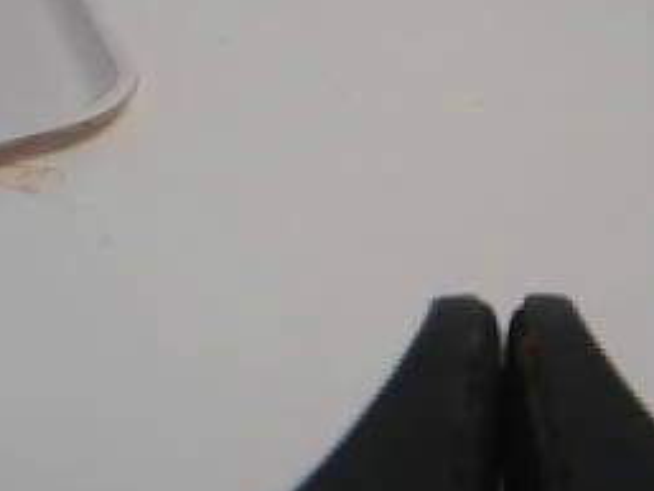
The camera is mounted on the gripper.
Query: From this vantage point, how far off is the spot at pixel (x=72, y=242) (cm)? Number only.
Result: 41.4
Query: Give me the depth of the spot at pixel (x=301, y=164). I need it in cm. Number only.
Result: 44.2
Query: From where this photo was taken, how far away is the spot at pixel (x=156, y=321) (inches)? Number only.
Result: 15.2
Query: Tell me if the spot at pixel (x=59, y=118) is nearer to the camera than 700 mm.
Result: yes
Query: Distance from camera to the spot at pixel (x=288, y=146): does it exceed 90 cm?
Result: no
